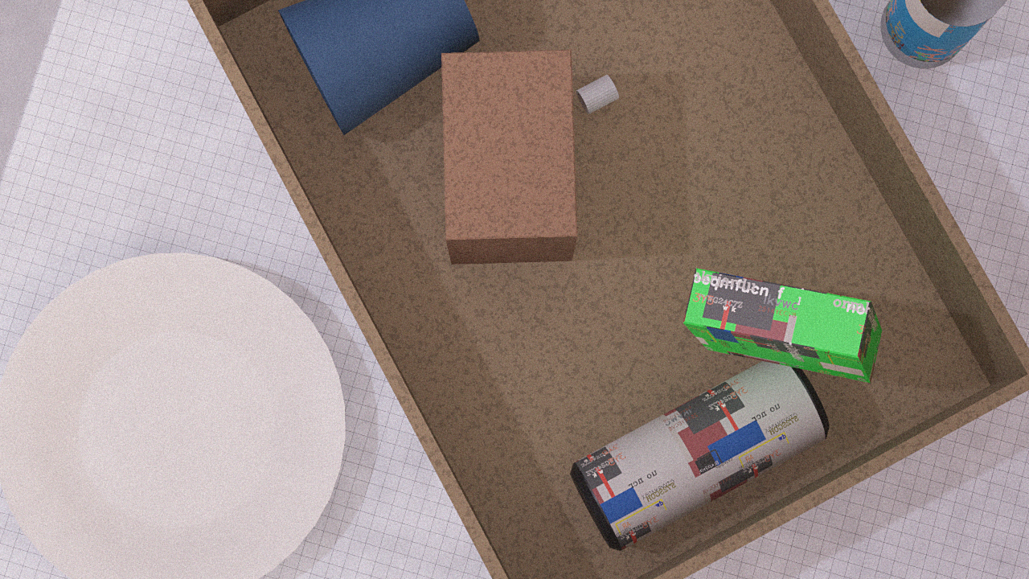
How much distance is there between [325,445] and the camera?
960 millimetres

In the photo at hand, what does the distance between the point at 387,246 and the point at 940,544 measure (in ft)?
1.144

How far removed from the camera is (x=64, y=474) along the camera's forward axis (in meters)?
0.969

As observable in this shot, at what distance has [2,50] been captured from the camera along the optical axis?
181.0 centimetres

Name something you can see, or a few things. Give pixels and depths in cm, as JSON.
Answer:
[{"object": "can", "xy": [699, 451], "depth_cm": 92.4}, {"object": "box", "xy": [509, 157], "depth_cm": 90.8}]

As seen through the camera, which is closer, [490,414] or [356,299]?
[356,299]

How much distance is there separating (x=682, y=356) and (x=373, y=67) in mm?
234

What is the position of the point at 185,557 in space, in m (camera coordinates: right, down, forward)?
(-0.179, 0.146, 0.960)

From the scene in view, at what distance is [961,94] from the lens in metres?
1.006

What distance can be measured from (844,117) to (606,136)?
5.26 inches

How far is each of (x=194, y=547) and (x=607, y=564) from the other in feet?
0.742

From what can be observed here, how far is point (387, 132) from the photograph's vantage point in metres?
1.000

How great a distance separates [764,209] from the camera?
994 mm

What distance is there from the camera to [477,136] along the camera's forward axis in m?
0.910

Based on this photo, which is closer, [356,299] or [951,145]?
[356,299]

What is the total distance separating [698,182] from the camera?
0.996m

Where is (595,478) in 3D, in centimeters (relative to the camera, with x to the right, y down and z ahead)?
(4.2, 9.9, 92.6)
